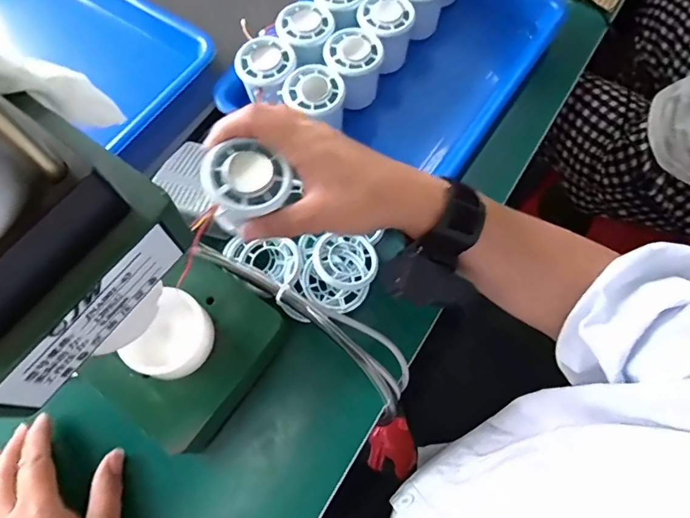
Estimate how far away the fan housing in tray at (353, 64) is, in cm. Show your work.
Edges: (353, 27), (353, 110)
Real span ≈ 8.2 cm
Apparent span = 110 - 27 = 83 px
Focal length ≈ 460 px
Depth = focal length × real span / apparent span = 460 × 8.2 / 83 = 45.4 cm
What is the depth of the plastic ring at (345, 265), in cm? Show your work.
Edges: (312, 261), (379, 261)
Real span ≈ 5.8 cm
Apparent span = 379 - 312 = 67 px
Depth = focal length × real span / apparent span = 460 × 5.8 / 67 = 39.8 cm
